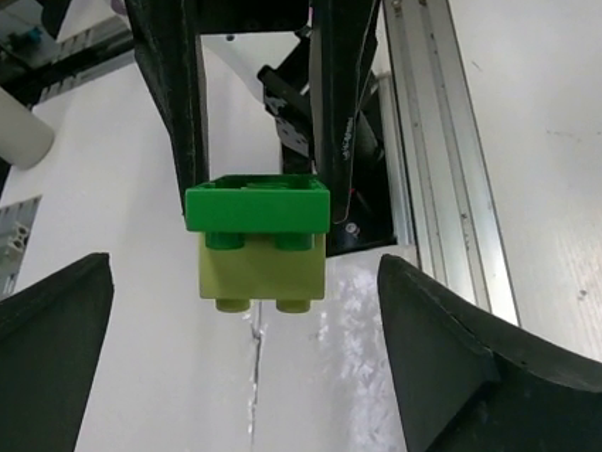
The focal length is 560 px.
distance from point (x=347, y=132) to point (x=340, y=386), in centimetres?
34

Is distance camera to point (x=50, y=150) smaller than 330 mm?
Nope.

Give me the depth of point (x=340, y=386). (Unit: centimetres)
44

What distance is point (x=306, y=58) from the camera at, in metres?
0.43

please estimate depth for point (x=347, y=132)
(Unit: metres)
0.14

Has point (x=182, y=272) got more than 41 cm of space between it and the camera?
Yep.

